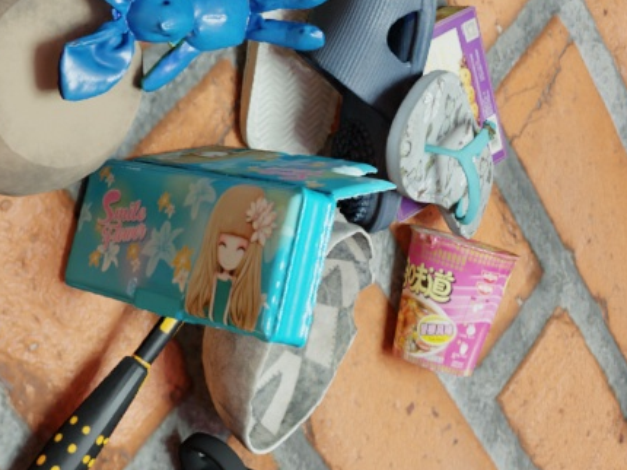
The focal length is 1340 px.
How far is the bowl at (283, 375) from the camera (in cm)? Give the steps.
Edge pixels: (209, 396), (374, 256)
Physical size parallel to the image plane: about 15.9 cm
Size in the image = sqrt((374 - 209)^2 + (396 - 256)^2) = 216 px
Distance = focal length * physical size / size in the image = 1340 * 15.9 / 216 = 98.6 cm
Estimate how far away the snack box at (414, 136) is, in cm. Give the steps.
Edge pixels: (466, 6), (466, 237)
Physical size parallel to the image plane: about 19.5 cm
Size in the image = 237 - 6 = 231 px
Distance = focal length * physical size / size in the image = 1340 * 19.5 / 231 = 113.1 cm
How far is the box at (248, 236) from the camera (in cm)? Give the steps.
Edge pixels: (64, 279), (393, 186)
Physical size parallel to the image plane: about 22.2 cm
Size in the image = sqrt((393 - 64)^2 + (279 - 186)^2) = 342 px
Distance = focal length * physical size / size in the image = 1340 * 22.2 / 342 = 87.0 cm
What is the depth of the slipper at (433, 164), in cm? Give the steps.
Edge pixels: (455, 72), (456, 233)
Physical size parallel to the image plane: about 12.3 cm
Size in the image = sqrt((456 - 455)^2 + (233 - 72)^2) = 161 px
Distance = focal length * physical size / size in the image = 1340 * 12.3 / 161 = 102.4 cm
